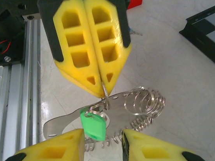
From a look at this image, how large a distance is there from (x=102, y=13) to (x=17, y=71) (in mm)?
318

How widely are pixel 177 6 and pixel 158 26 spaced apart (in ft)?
0.355

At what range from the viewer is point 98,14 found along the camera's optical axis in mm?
96

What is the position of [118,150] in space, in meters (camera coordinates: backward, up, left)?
(-0.263, -0.120, -0.019)

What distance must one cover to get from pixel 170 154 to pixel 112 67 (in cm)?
5.7

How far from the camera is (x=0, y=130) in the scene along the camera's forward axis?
27.7 centimetres

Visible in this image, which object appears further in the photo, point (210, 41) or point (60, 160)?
point (210, 41)

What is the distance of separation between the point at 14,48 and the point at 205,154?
448 mm

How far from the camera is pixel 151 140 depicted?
76 millimetres

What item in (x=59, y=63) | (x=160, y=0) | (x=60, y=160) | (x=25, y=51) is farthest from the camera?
(x=160, y=0)

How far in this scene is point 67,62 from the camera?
0.091 metres

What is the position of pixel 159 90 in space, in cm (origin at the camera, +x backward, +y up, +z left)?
(-31.9, -2.0, -10.7)

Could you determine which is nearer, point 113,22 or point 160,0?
point 113,22

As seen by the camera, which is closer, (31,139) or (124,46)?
(124,46)

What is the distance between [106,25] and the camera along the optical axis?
94 millimetres

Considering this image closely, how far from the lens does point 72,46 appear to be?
9.1cm

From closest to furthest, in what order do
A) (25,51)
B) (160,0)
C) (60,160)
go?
(60,160) → (25,51) → (160,0)

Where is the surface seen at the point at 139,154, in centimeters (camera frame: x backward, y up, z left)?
(-6.4, -3.1, -1.3)

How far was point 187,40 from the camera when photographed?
0.386 meters

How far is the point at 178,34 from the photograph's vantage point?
39.6 cm

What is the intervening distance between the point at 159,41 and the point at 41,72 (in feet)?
0.962

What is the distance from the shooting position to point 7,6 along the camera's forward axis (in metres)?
0.101

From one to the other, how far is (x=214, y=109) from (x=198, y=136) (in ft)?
0.218
